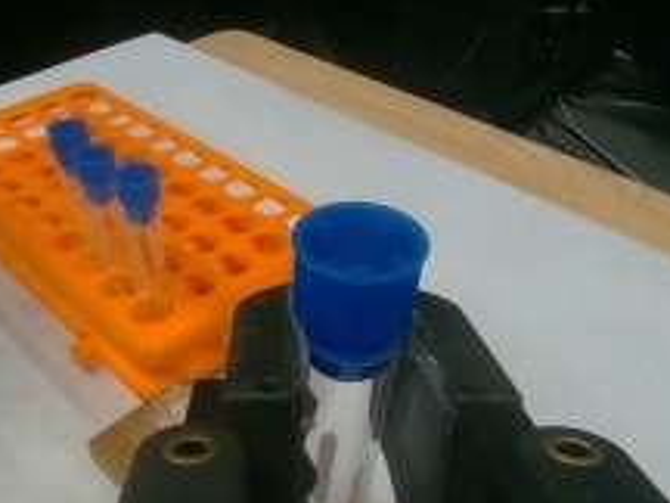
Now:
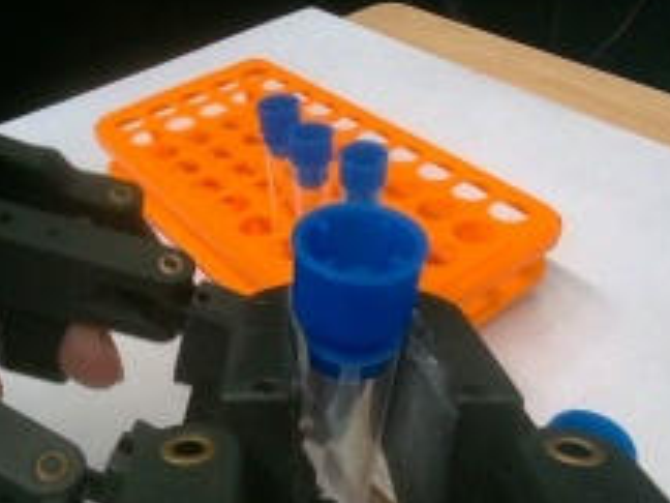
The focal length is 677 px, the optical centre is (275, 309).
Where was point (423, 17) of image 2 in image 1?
[264, 44]
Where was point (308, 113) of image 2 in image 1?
[128, 134]
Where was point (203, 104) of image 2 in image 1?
[28, 125]
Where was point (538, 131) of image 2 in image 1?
[352, 152]
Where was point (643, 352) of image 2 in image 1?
hidden
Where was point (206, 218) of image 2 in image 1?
[20, 236]
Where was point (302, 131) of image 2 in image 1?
[88, 152]
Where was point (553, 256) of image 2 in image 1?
hidden
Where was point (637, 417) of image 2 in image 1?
hidden
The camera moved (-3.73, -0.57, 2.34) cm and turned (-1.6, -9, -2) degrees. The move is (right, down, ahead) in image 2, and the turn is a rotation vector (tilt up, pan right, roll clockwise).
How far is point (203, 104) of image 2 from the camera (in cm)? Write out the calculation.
Same point in image 1: (28, 125)
Lens distortion: small
Corrected for the turn = (28, 125) rotated by (1.6, 9, 2) degrees = (148, 106)
Shift in x = 148 − 203 = -55 px
Pixels from centre = 148 − 275 = -127 px
Depth = (focal length × move right − pixels from centre × move ahead) ÷ shift = (677 × (-3.73) − (-127) × 2.34) ÷ (-55) = (-2525.21 − (-297.18)) ÷ (-55) = -2228.03 ÷ (-55) = 40.5 cm
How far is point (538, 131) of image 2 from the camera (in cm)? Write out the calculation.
Same point in image 1: (352, 152)
Lens distortion: small
Corrected for the turn = (352, 152) rotated by (1.6, 9, 2) degrees = (470, 131)
Shift in x = 470 − 538 = -68 px
Pixels from centre = 470 − 275 = 195 px
Depth = (focal length × move right − pixels from centre × move ahead) ÷ shift = (677 × (-3.73) − 195 × 2.34) ÷ (-68) = (-2525.21 − 456.3) ÷ (-68) = -2981.51 ÷ (-68) = 43.8 cm
